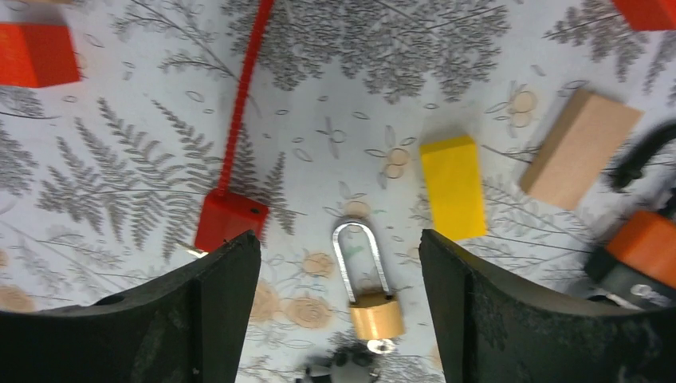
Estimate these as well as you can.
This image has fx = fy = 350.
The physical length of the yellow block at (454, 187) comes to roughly 5 cm.
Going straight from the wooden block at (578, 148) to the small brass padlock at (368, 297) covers 13 cm.
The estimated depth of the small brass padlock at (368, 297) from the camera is 21 cm.
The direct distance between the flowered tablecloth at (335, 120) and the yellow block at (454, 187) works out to 7 cm.
